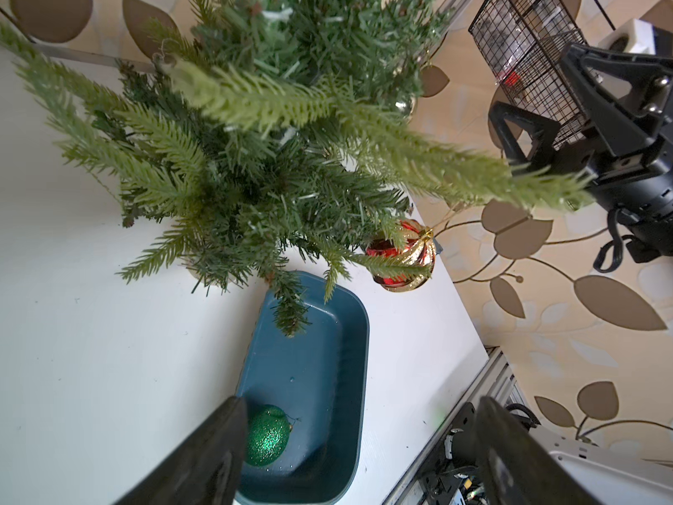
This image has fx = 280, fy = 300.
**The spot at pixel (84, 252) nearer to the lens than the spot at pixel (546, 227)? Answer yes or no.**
Yes

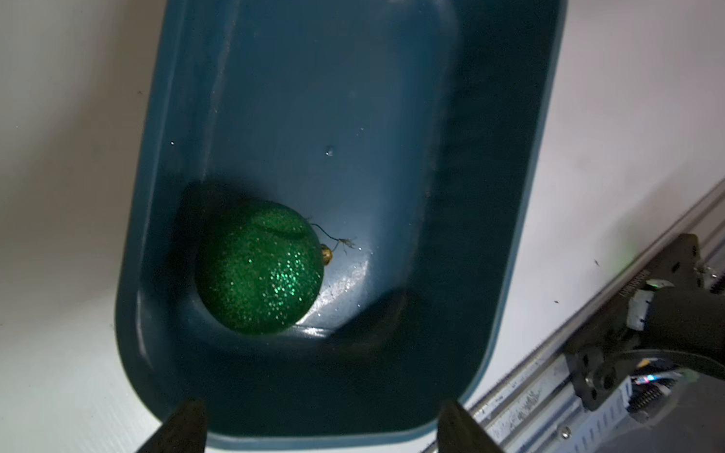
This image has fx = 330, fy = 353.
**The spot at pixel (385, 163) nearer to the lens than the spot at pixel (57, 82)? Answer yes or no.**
No

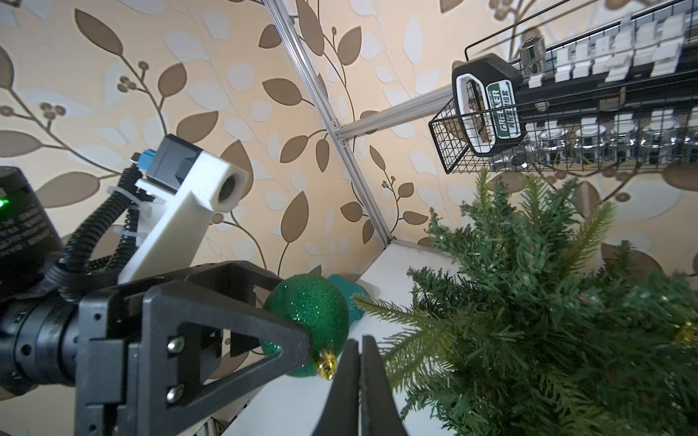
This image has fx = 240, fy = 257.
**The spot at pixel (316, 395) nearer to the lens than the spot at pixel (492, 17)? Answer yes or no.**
No

